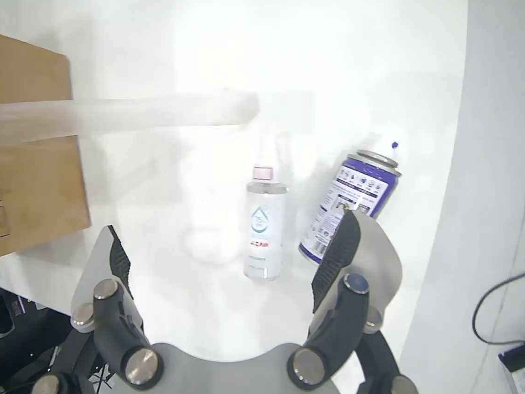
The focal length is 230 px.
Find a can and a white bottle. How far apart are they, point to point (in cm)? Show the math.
Can: pixel (365, 182), depth ≈ 16.2 cm
White bottle: pixel (266, 192), depth ≈ 20.0 cm
Gap across the image ≈ 6.8 cm
Depth gap = 20.0 - 16.2 = 3.8 cm
Straight-line distance = sqrt(gap across the image^2 + depth gap^2) = sqrt(6.8^2 + 3.8^2) = 7.8 cm
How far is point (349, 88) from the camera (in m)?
0.192
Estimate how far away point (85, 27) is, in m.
0.266
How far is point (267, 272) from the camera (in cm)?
22.0
